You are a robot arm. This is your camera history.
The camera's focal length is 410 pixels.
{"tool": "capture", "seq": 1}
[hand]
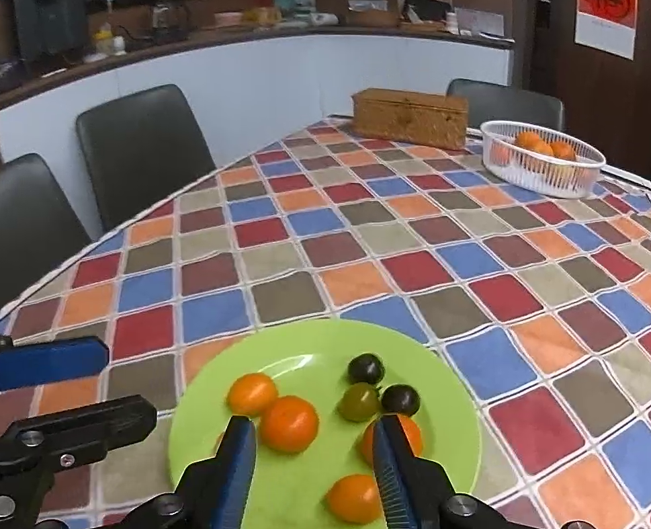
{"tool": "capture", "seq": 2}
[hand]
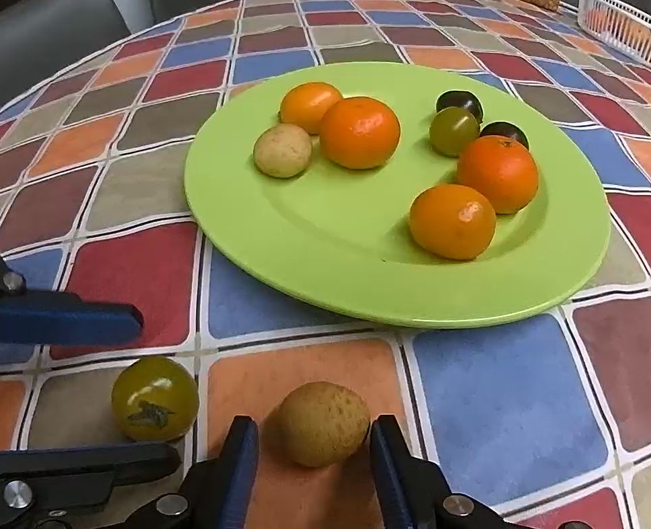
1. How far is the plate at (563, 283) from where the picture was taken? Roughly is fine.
144 mm or so.
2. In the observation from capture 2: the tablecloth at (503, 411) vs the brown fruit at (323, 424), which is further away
That would be the tablecloth.
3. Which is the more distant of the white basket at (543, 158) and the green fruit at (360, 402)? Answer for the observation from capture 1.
The white basket, it's more distant.
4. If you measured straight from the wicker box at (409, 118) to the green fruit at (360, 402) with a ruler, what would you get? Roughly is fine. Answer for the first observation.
I'd say 727 mm.
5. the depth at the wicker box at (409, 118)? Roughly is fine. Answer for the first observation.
854 mm from the camera.
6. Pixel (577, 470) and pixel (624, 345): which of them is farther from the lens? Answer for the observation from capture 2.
Pixel (624, 345) sits farther back.
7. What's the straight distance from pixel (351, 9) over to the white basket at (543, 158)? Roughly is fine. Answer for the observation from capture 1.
Around 1720 mm.
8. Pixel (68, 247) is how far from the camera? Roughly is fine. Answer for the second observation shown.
That's 188 mm.
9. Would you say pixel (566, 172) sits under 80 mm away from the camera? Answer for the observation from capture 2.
nope
